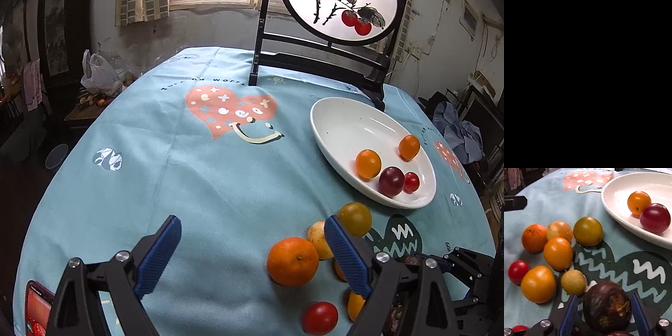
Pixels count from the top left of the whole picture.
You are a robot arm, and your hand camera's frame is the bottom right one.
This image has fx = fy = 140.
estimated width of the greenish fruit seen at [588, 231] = 3.9 centimeters
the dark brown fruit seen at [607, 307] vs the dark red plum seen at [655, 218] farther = the dark red plum
